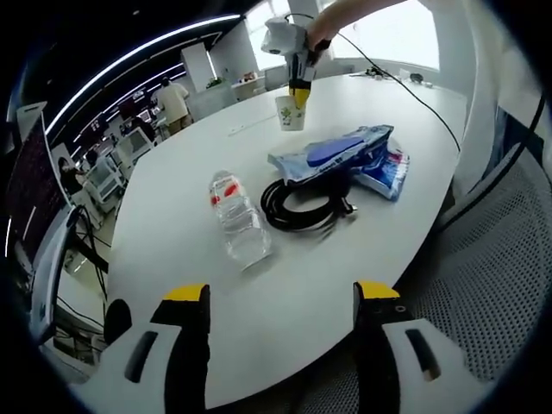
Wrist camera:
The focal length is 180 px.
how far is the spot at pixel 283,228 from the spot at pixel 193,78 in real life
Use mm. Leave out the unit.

6032

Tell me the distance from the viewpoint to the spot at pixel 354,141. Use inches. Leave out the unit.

10.8

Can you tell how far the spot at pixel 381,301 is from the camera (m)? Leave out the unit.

0.085

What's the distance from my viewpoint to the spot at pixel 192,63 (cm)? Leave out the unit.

373.7

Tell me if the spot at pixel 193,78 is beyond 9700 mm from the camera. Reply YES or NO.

NO

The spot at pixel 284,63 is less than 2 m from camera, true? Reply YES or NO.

NO

